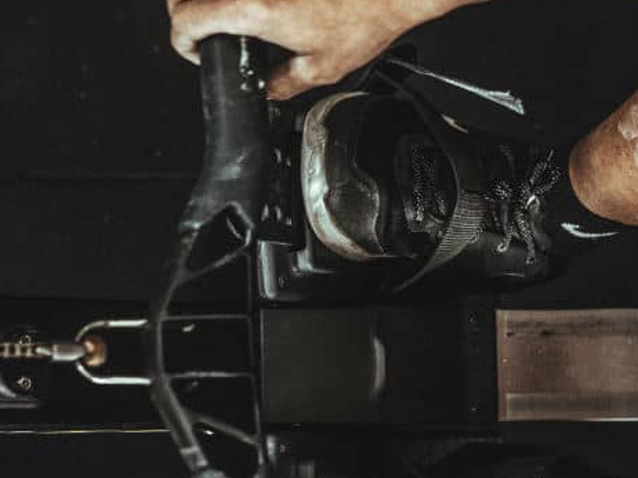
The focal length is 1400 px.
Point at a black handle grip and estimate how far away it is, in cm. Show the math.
Pixel: (232, 134)
Edge pixels: (235, 36), (239, 230)
Size in pixels = sqrt((239 - 235)^2 + (230 - 36)^2) = 194 px
Actual size: about 11.3 cm
Depth = focal length * actual size / size in pixels = 1400 * 11.3 / 194 = 81.5 cm
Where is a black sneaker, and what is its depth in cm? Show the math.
Pixel: (423, 188)
Edge pixels: (304, 147), (550, 241)
Size in pixels = sqrt((550 - 304)^2 + (241 - 147)^2) = 263 px
Actual size: about 18.5 cm
Depth = focal length * actual size / size in pixels = 1400 * 18.5 / 263 = 98.5 cm
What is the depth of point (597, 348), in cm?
116.6
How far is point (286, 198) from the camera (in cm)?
98.2
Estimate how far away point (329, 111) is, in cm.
97.0
